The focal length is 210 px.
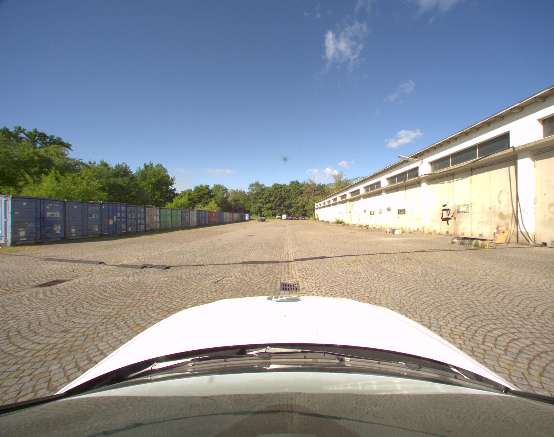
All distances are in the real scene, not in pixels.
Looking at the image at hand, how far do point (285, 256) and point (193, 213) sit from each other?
27224 mm

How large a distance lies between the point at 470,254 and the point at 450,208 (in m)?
7.01

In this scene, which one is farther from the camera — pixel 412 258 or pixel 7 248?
pixel 7 248

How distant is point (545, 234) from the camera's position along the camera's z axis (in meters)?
7.77

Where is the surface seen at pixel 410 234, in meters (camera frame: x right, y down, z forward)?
(8.47, 1.10, 13.55)

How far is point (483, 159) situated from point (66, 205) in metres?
23.3

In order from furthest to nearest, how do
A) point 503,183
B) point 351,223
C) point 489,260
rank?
point 351,223
point 503,183
point 489,260

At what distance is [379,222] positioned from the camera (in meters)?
21.8

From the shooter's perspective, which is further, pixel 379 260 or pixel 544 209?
pixel 544 209

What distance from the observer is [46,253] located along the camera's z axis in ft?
30.4

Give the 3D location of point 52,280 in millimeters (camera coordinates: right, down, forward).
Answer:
(-6170, 1685, 5603)

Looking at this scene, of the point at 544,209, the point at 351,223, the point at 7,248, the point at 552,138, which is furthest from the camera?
the point at 351,223

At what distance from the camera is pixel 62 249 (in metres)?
10.1

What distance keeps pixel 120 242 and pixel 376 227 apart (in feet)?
72.2

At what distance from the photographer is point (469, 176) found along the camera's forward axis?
11.0 metres

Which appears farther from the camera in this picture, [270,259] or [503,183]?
[503,183]

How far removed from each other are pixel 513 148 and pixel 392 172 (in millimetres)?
10247

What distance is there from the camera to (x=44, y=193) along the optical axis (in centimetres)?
1892

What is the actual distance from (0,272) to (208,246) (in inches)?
253

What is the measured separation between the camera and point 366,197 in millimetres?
25014

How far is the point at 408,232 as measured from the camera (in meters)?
14.9

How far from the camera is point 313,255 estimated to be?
8095 millimetres

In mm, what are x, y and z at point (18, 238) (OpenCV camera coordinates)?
(-13392, 1092, 10586)
